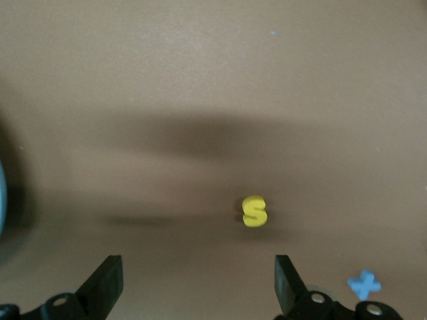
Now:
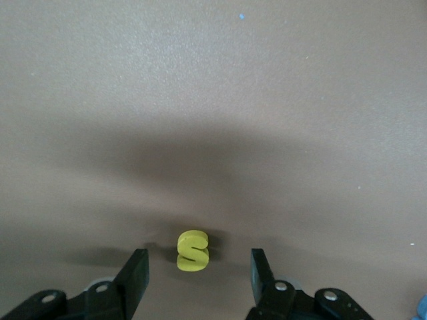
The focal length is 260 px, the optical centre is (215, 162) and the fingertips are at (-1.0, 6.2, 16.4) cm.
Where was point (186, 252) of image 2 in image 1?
[249, 212]
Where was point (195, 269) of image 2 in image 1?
[257, 225]
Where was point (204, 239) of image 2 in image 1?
[262, 201]
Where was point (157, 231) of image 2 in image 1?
[225, 198]
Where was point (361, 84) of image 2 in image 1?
[372, 68]
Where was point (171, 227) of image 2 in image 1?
[236, 194]
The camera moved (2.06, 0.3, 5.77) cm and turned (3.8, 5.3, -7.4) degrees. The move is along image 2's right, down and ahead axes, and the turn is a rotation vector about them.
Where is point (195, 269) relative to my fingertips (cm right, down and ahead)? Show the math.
In image 1: (257, 225)
Lens distortion: small
Without the rotation = (257, 225) rotated by (-3.8, -5.3, 7.4) degrees = (224, 246)
Parallax in x = 224 − 195 = 29 px
Pixels from centre = 224 − 215 = 9 px
Depth = (focal length × move right − pixels from centre × move ahead) ÷ parallax = (260 × 2.06 − 9 × 5.77) ÷ 29 = (535.6 − 51.93) ÷ 29 = 483.67 ÷ 29 = 16.7 cm
Right of the camera = (x − centre x) × depth ÷ focal length = (195 − 215) × 16.7 ÷ 260 = -1.3 cm
Down from the camera = (y − centre y) × depth ÷ focal length = (269 − 162) × 16.7 ÷ 260 = 6.9 cm
From the fingertips = (right, down, depth) − fingertips = (-1.3, 6.9, 16.7) − (-1.0, 6.2, 16.4) = (-0.3, 0.7, 0.3) cm
Between the fingers? yes
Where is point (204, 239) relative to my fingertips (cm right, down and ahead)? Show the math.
In image 1: (262, 201)
Lens distortion: small
Without the rotation = (262, 201) rotated by (-3.8, -5.3, 7.4) degrees = (231, 222)
Parallax in x = 231 − 204 = 27 px
Pixels from centre = 231 − 215 = 16 px
Depth = (focal length × move right − pixels from centre × move ahead) ÷ parallax = (260 × 2.06 − 16 × 5.77) ÷ 27 = (535.6 − 92.32) ÷ 27 = 443.28 ÷ 27 = 16.4 cm
Right of the camera = (x − centre x) × depth ÷ focal length = (204 − 215) × 16.4 ÷ 260 = -0.7 cm
Down from the camera = (y − centre y) × depth ÷ focal length = (239 − 162) × 16.4 ÷ 260 = 4.9 cm
From the fingertips = (right, down, depth) − fingertips = (-0.7, 4.9, 16.4) − (-1.0, 6.2, 16.4) = (0.3, -1.3, 0.0) cm
Between the fingers? maybe
